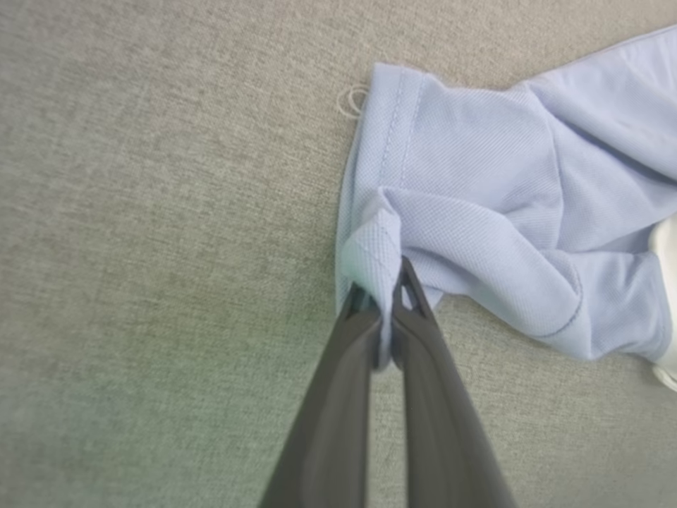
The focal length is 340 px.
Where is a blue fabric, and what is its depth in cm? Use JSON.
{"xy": [513, 184], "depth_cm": 13.4}
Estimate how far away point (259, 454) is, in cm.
10.6
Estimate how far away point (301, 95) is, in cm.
11.5
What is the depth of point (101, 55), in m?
0.094
